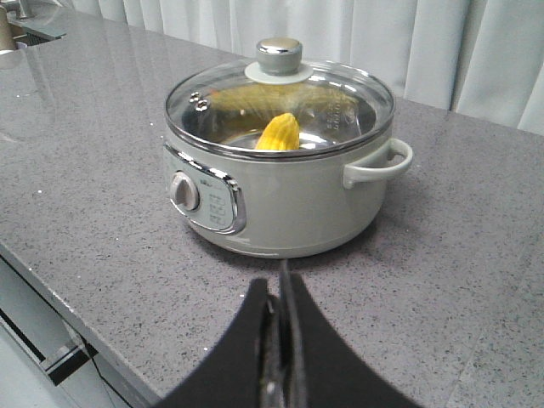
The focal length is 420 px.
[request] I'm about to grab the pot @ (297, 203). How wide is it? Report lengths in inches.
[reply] 9.8 in
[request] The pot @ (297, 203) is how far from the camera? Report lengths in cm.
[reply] 37.3 cm
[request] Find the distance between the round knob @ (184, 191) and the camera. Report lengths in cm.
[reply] 40.4 cm
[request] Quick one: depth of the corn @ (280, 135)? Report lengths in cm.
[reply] 47.5 cm
